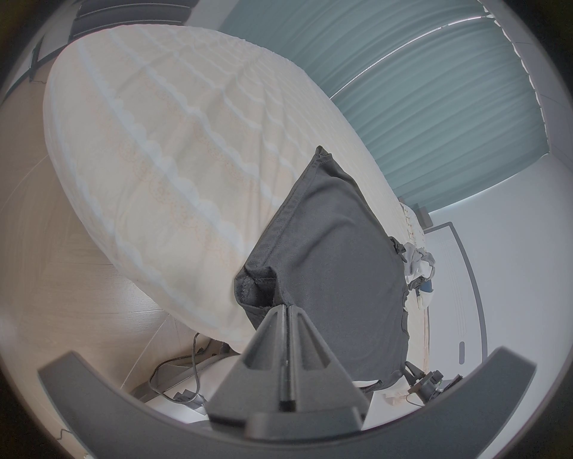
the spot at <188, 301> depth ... 11.0 centimeters
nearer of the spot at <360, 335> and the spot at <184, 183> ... the spot at <184, 183>
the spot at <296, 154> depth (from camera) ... 26.3 centimeters
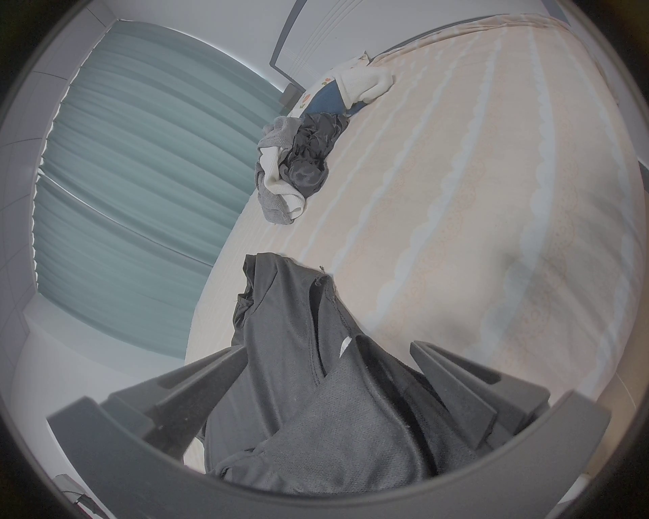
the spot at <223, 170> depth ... 126.9 centimeters
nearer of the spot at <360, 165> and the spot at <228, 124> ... the spot at <360, 165>
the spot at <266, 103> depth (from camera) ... 117.3 centimeters
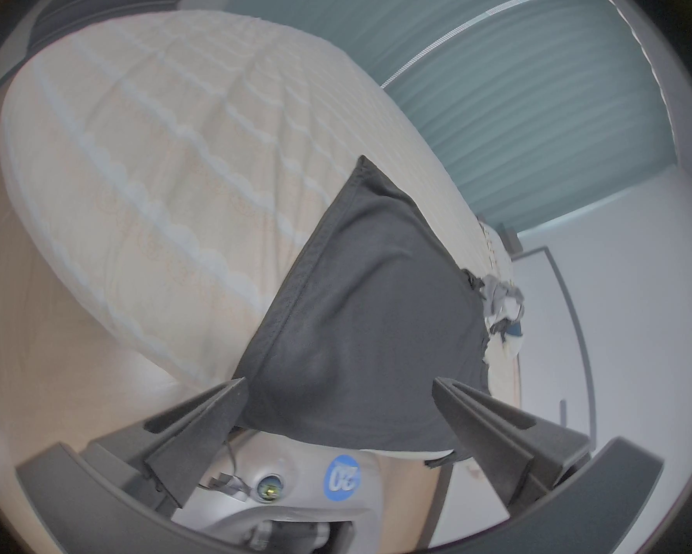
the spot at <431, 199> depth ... 57.1 centimeters
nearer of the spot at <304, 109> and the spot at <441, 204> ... the spot at <304, 109>
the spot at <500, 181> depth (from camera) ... 135.5 centimeters
